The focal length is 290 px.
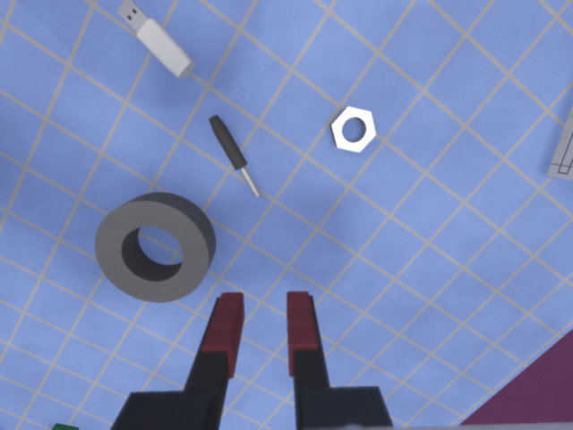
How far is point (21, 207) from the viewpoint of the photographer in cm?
16.1

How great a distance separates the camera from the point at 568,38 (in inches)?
5.48

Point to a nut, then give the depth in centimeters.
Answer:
(364,132), 14.4 centimeters

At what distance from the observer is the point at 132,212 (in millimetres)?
143

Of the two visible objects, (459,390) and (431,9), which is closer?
(431,9)

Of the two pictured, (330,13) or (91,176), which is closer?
(330,13)

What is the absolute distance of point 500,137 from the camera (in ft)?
0.503

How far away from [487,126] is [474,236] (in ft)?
0.207

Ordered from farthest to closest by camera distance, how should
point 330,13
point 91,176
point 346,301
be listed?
point 346,301, point 91,176, point 330,13

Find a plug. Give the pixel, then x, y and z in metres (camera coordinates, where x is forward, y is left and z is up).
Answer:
[233, 151], at (0.146, 0.027, 0.032)

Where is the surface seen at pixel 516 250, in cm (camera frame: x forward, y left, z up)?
(17.4, -14.0, -2.2)

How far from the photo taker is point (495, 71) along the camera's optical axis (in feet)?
0.470

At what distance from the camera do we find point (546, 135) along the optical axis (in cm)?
15.3

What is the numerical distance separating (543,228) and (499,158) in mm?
55

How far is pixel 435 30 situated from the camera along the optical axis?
0.450ft

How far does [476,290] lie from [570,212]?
0.225ft

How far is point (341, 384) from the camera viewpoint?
0.205 meters

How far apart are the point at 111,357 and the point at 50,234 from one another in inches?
3.63

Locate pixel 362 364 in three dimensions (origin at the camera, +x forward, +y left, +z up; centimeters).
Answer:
(20.0, -5.3, -10.4)
